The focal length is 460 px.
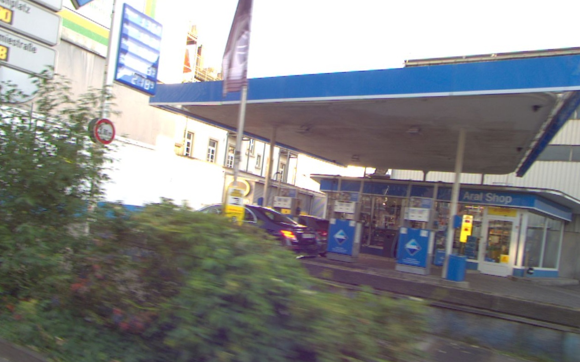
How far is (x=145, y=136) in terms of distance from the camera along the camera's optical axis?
83.6 feet

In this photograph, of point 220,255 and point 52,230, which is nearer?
point 220,255

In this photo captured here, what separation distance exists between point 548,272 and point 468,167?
6281mm

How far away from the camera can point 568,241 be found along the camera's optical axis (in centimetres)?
2289

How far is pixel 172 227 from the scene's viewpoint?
371 centimetres

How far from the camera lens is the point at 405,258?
480 inches

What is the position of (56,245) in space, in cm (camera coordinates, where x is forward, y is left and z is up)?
(453, 236, -62)

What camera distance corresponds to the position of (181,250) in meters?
3.56

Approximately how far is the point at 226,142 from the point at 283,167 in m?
9.92

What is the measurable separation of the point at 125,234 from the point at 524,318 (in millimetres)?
4971

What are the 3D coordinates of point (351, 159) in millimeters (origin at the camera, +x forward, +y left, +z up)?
(18498, -2432, 798)

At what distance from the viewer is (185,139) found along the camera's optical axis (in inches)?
1146

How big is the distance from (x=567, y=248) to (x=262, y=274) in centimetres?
2435

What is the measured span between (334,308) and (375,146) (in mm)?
9838

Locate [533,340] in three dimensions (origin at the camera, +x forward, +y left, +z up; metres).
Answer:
(5.74, -3.09, -1.96)

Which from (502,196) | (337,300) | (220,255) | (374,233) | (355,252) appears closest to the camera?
(220,255)

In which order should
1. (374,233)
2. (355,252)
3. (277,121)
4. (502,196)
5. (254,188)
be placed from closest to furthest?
(355,252), (277,121), (502,196), (374,233), (254,188)

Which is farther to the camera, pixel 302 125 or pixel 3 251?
pixel 302 125

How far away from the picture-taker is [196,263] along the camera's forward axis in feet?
10.8

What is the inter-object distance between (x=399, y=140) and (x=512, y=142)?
3.18 m

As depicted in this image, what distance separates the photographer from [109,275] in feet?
14.6

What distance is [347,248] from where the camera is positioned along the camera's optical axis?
1308 centimetres

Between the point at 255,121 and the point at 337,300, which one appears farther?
the point at 255,121
